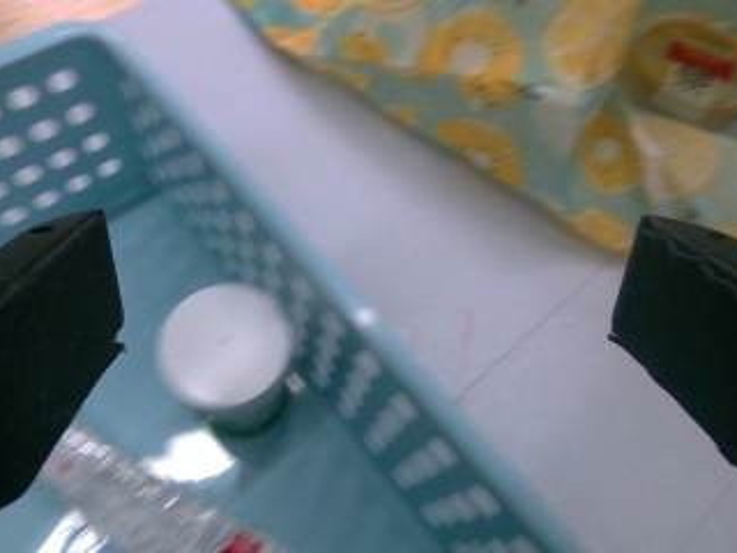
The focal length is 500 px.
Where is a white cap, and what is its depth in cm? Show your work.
Position in the image: (222, 351)
Edges: (189, 406), (268, 296)
Size in the image = sqrt((268 - 189)^2 + (406 - 296)^2) = 135 px
Actual size ≈ 4.2 cm
Distance from the camera = focal length * actual size / size in the image = 500 * 4.2 / 135 = 15.6 cm
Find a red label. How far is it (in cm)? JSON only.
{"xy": [701, 61], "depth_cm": 27.7}
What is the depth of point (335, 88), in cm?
28.7
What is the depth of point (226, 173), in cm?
15.2
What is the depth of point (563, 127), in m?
0.21
